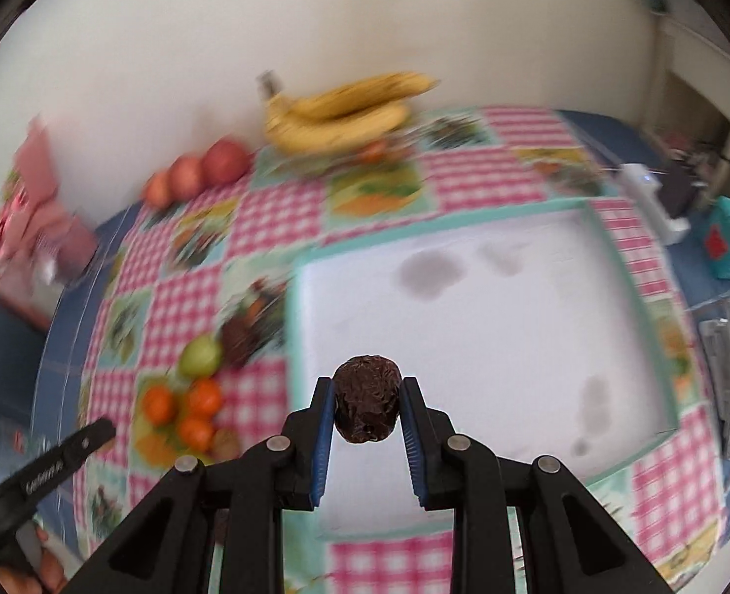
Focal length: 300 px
So which is further, the spot at x=191, y=362 or the spot at x=353, y=101?
Answer: The spot at x=353, y=101
How far apart, point to point, are the spot at x=191, y=362 and the tray at x=489, y=315?
Answer: Approx. 10.2 inches
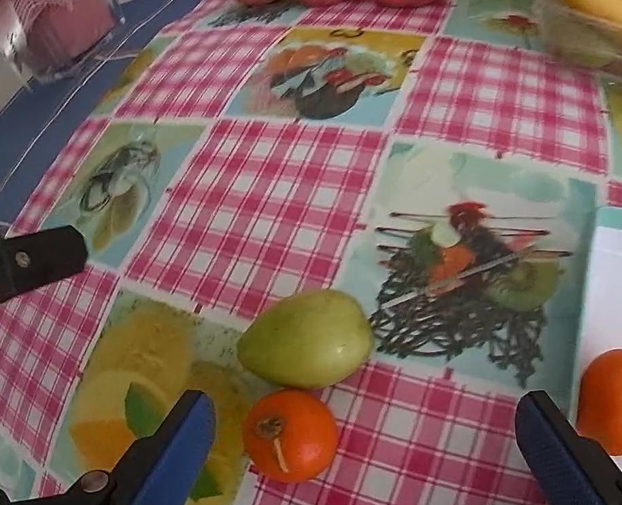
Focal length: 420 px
So which is further, the checked tablecloth at x=295, y=194 or the green pear-ish fruit at x=306, y=340?
Answer: The checked tablecloth
How far apart, point to point, are the tangerine at x=291, y=434 and the checked tablecloth at x=295, y=194?
Answer: Approx. 5.2 inches
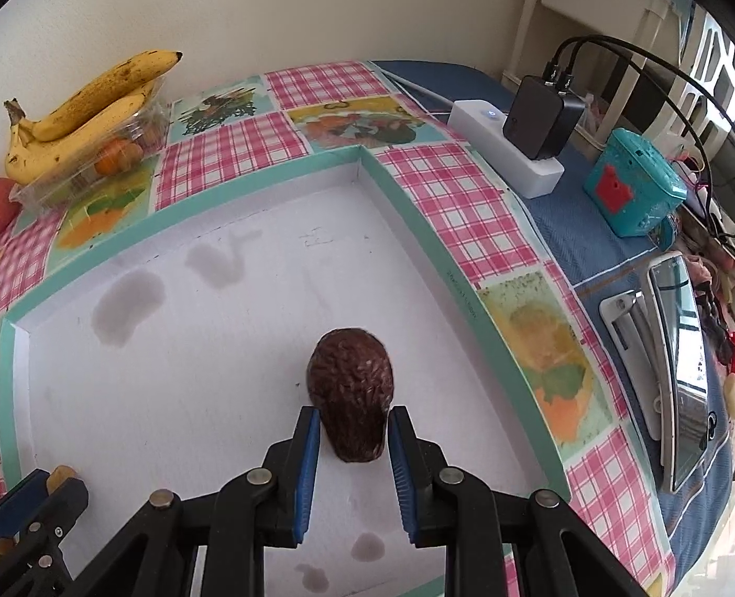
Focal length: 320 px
So which is further, the tray at x=436, y=246 or the spot at x=391, y=478?
Answer: The tray at x=436, y=246
How far apart, point to point, are the tray at x=436, y=246 and the spot at x=391, y=478?
Answer: Approx. 4.5 inches
